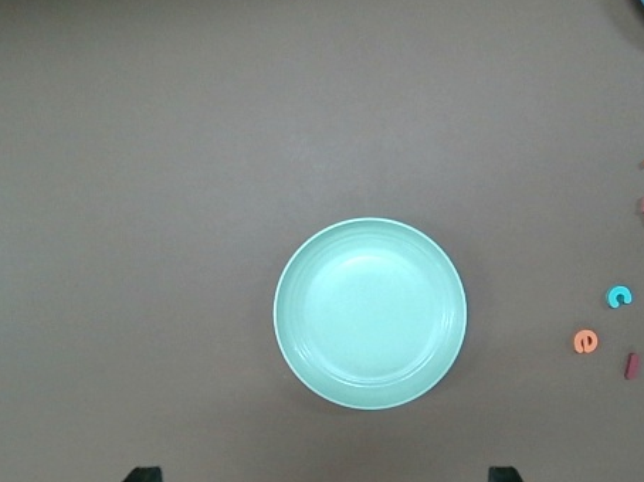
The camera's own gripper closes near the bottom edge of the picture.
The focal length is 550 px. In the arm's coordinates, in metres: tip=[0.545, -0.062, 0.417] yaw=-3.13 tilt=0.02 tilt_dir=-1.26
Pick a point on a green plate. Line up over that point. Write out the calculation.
Green plate: at (372, 308)
Spot straight below the gripper: (355, 303)
Error right in the picture ≈ 0.018 m
Error up in the picture ≈ -0.006 m
Picture right, in the arm's axes = (cos(yaw), sin(yaw)) = (cos(-3.13), sin(-3.13)) = (-1.000, -0.012)
Picture up, in the arm's axes = (-sin(yaw), cos(yaw)) = (0.012, -1.000)
Move = error right * picture right + error up * picture up = 0.018 * (-1.000, -0.012) + (-0.006) * (0.012, -1.000) = (-0.018, 0.006) m
New position = tip + move = (0.545, -0.062) + (-0.018, 0.006) = (0.527, -0.056) m
Distance to move = sqrt((-0.018)^2 + 0.006^2) = 0.019 m
Lined up before moving (within 0.02 m)? 0.019 < 0.02, so yes
